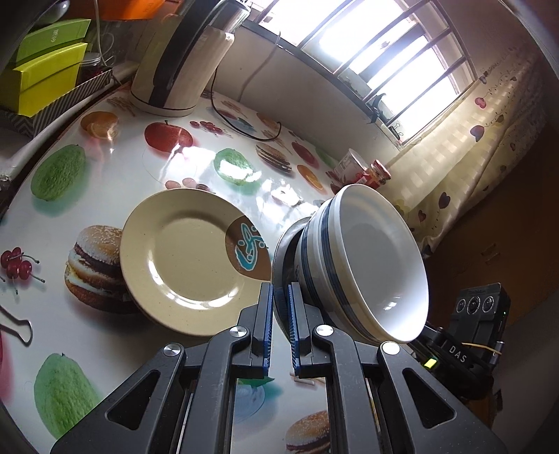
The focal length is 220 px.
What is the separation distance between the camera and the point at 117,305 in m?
0.138

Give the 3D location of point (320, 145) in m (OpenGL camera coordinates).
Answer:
(0.147, 0.304, -0.683)

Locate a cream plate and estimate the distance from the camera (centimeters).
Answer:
[185,258], 18.3 centimeters

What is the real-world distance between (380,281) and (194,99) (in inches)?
15.87

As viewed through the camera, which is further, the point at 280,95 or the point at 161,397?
the point at 280,95

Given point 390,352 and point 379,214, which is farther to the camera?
point 379,214

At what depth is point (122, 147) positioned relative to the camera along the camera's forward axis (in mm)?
212

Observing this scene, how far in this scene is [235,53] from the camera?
406 mm

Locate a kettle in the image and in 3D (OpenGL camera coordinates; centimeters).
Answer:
(175, 66), at (-13.3, 21.7, -19.0)

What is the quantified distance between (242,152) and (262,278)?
259 millimetres

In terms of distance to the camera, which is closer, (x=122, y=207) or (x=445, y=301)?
(x=122, y=207)

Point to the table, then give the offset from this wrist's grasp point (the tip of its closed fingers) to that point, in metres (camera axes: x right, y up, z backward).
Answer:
(115, 168), offset (-0.195, 0.114, -0.064)

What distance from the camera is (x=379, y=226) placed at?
16.0 cm

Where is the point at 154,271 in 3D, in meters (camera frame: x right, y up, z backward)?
(-0.103, -0.031, -0.156)

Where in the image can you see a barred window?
[377,49]

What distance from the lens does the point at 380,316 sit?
14.2 centimetres

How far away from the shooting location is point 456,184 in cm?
55.5

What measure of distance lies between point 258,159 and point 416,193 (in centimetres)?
56.3

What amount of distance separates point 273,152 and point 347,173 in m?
0.253

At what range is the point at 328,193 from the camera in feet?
1.673

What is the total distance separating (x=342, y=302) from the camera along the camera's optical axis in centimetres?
9.4

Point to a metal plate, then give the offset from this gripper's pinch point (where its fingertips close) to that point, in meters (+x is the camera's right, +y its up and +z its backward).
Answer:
(280,258), offset (0.001, 0.020, 0.001)
